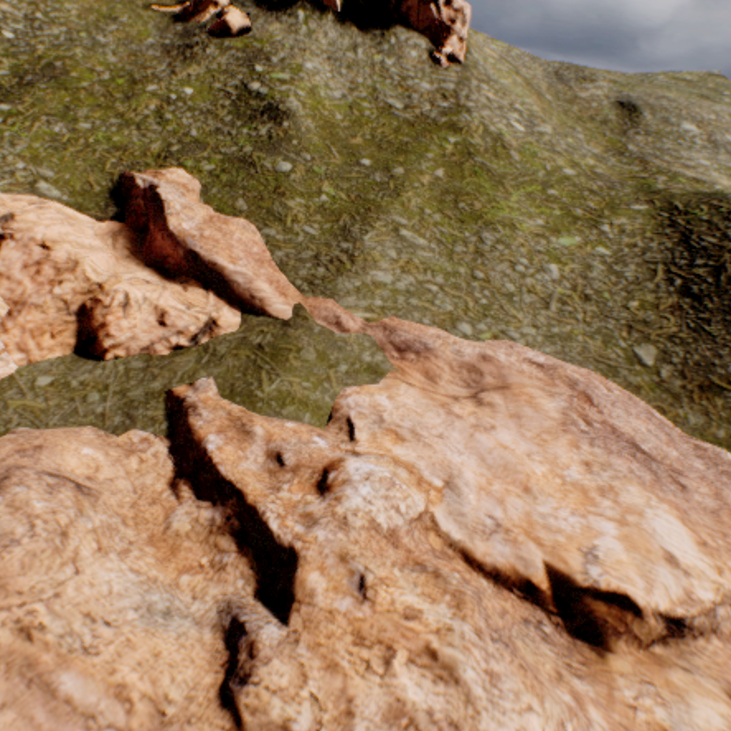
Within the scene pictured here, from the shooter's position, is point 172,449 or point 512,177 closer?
point 172,449

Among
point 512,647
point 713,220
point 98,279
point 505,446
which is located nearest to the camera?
point 512,647

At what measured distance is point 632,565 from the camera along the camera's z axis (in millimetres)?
19125

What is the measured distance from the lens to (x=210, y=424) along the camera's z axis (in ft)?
71.0

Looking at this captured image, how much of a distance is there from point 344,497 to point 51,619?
8.74 m

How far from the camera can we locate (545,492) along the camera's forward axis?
21302mm

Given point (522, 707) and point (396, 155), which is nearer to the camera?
point (522, 707)

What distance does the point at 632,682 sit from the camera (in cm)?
1698

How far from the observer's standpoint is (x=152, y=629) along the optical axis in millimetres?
14194

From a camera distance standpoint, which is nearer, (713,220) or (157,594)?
(157,594)

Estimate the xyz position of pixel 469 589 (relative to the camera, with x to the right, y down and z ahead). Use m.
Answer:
(2.93, 6.41, 16.23)

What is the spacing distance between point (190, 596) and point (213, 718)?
4.21m

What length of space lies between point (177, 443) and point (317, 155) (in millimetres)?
26900

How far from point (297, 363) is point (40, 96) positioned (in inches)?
1404

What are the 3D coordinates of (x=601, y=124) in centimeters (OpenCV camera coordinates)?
(2578, -2670, 5792)

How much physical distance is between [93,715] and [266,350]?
16.4m

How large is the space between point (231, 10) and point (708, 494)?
2227 inches

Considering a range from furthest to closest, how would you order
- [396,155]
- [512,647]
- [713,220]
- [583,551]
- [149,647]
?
[396,155]
[713,220]
[583,551]
[512,647]
[149,647]

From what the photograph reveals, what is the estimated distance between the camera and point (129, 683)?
12552 mm

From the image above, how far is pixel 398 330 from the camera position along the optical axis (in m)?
28.1

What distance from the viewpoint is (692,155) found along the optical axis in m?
54.7

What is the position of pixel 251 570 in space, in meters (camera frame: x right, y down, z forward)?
(-3.60, 6.26, 16.79)

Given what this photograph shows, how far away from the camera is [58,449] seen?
19279 mm
